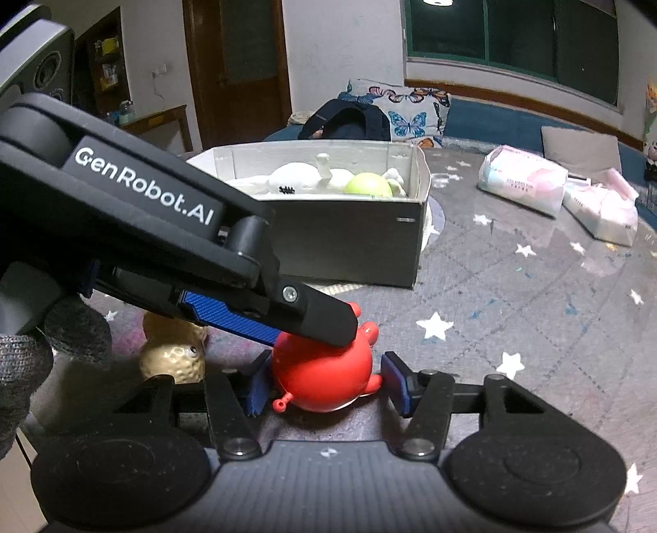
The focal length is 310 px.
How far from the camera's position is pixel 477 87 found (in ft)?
5.574

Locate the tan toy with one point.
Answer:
(173, 353)

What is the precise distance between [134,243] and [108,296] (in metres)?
0.263

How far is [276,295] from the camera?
0.322 feet

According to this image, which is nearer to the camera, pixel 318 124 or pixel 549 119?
pixel 318 124

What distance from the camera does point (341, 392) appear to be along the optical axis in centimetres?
11.7

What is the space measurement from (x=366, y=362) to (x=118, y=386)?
6.85 inches

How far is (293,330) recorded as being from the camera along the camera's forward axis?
110mm

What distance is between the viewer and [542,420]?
0.177 ft

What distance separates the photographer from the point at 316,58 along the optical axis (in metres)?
1.671

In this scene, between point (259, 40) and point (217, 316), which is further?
point (259, 40)

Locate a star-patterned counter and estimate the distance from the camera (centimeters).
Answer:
(513, 295), 21.6 centimeters

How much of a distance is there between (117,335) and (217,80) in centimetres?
270.5

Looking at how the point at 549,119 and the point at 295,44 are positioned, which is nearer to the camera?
the point at 549,119

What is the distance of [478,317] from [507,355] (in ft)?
0.125

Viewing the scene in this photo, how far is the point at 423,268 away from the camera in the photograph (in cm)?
25.0

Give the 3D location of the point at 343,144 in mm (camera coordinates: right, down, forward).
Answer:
(19, -173, 350)

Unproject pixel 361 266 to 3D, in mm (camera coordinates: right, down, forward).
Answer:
(24, -13, 228)

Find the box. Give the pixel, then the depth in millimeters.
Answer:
[349,246], 219 millimeters

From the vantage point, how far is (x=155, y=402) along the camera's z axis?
0.069 m
